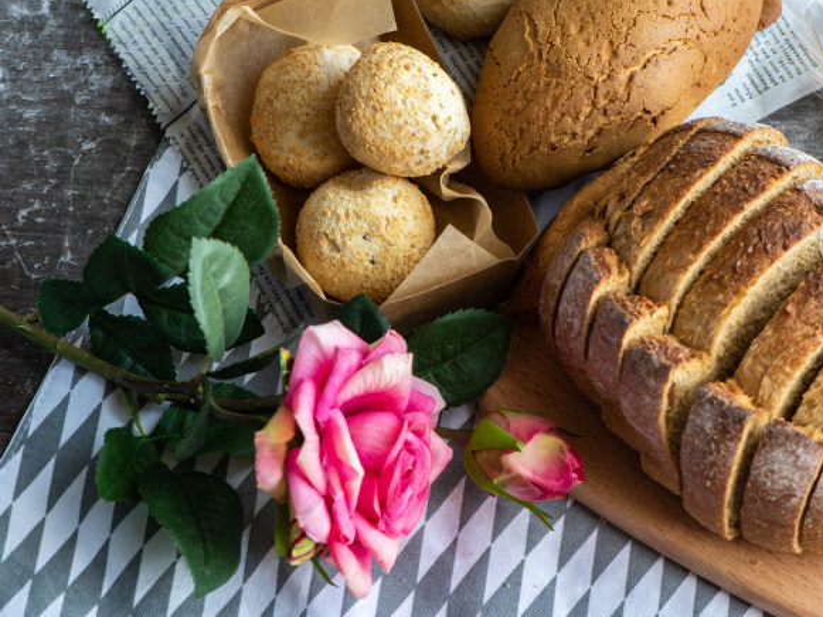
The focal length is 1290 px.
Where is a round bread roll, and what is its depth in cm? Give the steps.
Pixel: (302, 115)
Opposite edges: (292, 186), (310, 45)
Span in pixels = sqrt((310 - 292)**2 + (186 - 45)**2) = 142 px
Real span ~ 6.3 cm
Distance = focal length * real span / span in pixels = 1290 * 6.3 / 142 = 57.2 cm
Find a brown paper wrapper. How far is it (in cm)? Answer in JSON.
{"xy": [451, 190], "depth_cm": 58.7}
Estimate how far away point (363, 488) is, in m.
0.46
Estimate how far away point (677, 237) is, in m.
0.54
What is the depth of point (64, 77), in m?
0.63
